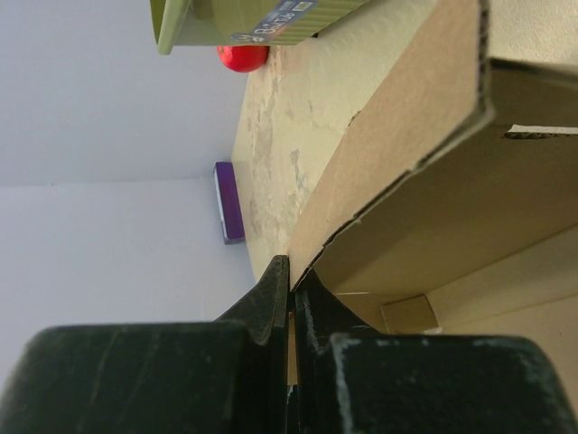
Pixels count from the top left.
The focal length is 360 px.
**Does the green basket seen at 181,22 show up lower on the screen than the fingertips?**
nope

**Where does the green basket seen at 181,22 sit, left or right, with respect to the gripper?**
left

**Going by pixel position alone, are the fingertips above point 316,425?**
yep

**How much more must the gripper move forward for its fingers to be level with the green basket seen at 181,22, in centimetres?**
about 19 centimetres

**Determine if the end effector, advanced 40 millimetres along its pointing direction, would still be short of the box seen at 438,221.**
nope

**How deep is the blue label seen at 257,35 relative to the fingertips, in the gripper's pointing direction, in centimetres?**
about 26 centimetres

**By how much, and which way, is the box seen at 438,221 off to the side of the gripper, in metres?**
right by 0.06 metres

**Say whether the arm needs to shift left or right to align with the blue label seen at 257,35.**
left

